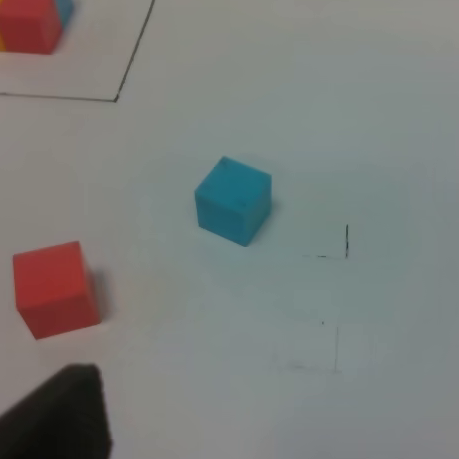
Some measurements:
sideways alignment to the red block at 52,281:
14.9 centimeters to the left
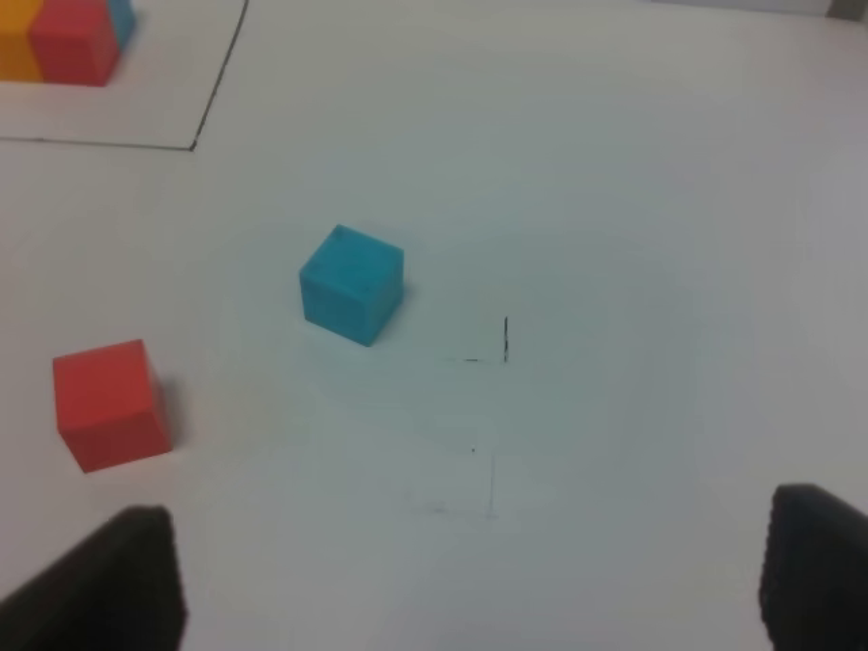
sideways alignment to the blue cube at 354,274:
4.3 centimeters to the left
